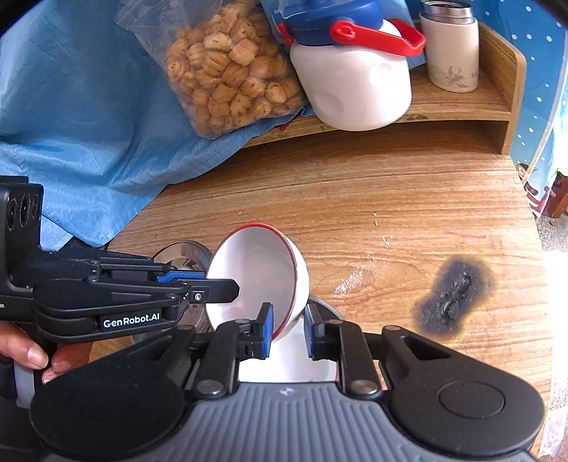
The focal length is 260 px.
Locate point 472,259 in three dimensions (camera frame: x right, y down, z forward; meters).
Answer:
(0.179, 0.013, 0.208)

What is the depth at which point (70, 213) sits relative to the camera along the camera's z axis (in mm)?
381

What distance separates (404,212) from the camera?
26.0 centimetres

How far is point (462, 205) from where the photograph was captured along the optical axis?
0.234 metres

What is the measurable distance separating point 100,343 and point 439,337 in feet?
1.643

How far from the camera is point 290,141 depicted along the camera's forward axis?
383 mm

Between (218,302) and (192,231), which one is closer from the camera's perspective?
(218,302)

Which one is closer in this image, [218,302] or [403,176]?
[218,302]

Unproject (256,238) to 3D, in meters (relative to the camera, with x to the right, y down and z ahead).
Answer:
(-0.021, -0.005, 0.176)

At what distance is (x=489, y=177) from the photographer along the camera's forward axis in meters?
0.232

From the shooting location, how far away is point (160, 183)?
0.424m

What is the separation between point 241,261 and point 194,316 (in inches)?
5.95

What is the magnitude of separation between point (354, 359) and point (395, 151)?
301mm

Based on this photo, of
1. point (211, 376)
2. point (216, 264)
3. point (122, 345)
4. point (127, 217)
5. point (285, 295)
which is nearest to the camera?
point (211, 376)

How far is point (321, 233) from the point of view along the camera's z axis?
29.0 centimetres

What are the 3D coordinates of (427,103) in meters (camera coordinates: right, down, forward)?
(0.153, -0.156, 0.227)

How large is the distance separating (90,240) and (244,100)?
1.405 ft

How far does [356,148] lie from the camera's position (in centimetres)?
32.6

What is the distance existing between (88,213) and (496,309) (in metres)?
0.658

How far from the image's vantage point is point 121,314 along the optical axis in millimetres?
111

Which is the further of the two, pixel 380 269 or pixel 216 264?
pixel 380 269

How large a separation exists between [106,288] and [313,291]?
0.192 meters

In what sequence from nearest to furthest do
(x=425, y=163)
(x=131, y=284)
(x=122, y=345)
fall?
(x=131, y=284), (x=425, y=163), (x=122, y=345)
